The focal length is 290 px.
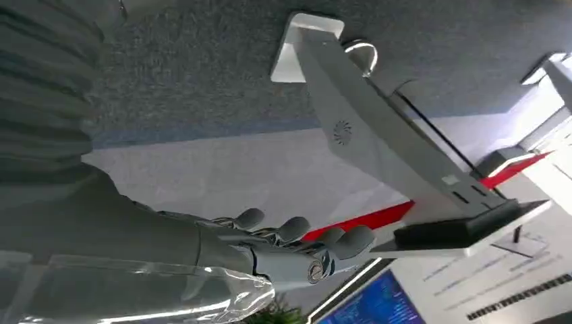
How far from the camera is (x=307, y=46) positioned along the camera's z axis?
1.12m
